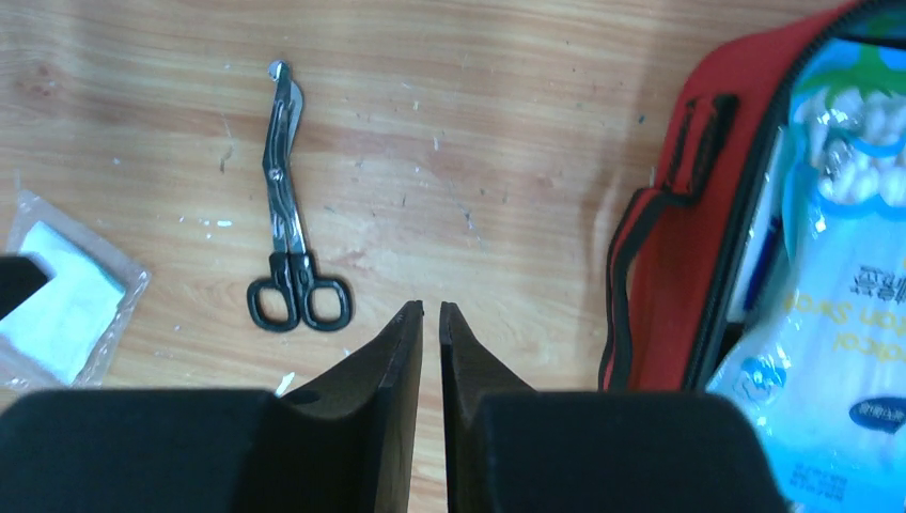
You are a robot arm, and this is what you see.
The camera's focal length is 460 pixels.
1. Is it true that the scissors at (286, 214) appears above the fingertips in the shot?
yes
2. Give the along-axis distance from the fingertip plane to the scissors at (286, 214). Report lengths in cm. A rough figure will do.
9 cm
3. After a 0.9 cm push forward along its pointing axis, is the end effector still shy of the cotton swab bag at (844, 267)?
yes
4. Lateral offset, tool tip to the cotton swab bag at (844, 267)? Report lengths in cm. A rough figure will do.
15 cm to the right
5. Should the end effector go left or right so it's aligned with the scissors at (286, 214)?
left
